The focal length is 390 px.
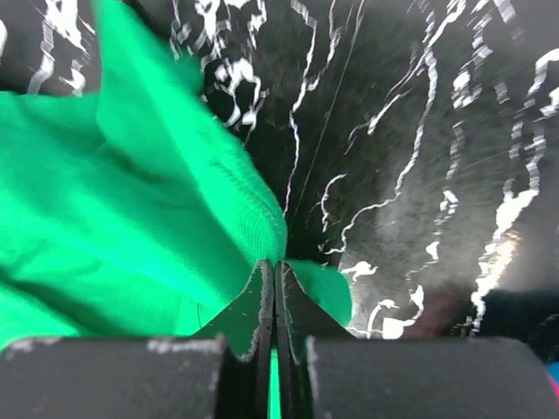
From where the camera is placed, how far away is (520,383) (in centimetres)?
3.1

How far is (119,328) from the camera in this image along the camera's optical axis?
28.6cm

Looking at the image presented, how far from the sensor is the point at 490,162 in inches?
9.41

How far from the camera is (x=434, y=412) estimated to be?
0.098 ft

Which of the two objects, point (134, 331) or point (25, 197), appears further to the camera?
point (134, 331)

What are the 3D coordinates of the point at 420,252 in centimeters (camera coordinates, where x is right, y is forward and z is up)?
(9.3, 25.5, -2.9)

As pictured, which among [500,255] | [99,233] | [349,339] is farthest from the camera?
[500,255]

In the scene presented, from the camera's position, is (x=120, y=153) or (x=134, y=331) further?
(x=134, y=331)

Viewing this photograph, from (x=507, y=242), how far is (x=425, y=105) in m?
0.10

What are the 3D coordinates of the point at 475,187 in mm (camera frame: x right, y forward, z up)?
(122, 243, 14)

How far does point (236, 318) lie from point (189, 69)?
20.3cm

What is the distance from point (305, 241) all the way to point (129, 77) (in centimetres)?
15.4

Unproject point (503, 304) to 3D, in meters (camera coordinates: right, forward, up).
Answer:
(0.146, 0.252, -0.062)

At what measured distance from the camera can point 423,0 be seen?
23.1cm

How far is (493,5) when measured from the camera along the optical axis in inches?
8.87

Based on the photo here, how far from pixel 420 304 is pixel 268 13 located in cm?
21.3

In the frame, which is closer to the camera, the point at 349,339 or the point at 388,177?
the point at 349,339

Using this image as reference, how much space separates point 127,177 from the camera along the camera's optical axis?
0.24m

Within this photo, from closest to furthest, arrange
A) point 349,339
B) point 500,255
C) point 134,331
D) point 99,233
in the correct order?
point 349,339, point 99,233, point 500,255, point 134,331

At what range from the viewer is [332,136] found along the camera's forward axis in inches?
9.93

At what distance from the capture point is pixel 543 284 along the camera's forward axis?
24.6 cm

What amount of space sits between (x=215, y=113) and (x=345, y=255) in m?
0.13

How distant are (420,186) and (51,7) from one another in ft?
0.91
